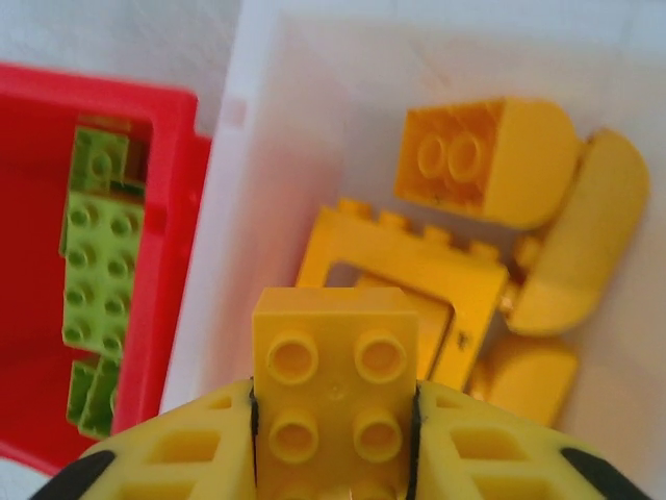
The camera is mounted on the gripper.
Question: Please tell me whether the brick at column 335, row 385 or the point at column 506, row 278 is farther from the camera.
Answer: The point at column 506, row 278.

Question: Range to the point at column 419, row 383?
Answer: 8.8cm.

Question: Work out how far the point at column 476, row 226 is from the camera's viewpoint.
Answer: 14.8cm.

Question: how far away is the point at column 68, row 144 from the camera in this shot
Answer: 19.9cm.

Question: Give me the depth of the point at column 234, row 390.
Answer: 8.4cm.

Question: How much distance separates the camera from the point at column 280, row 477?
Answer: 8.0cm.

